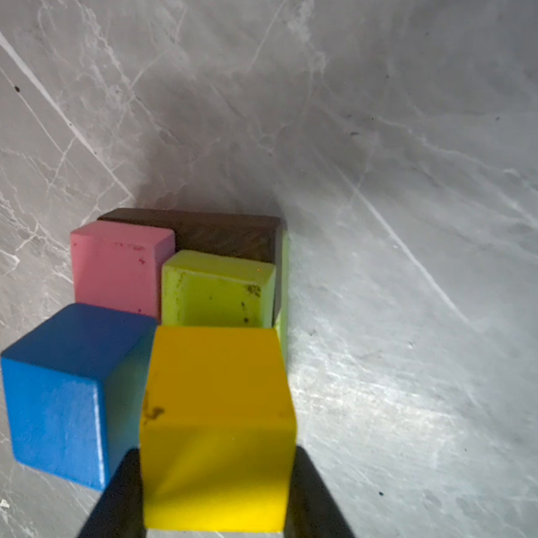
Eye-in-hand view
Q1. Tell me the width of the yellow cube at 217,433 in the real world. Report lengths in cm.
A1. 2.9 centimeters

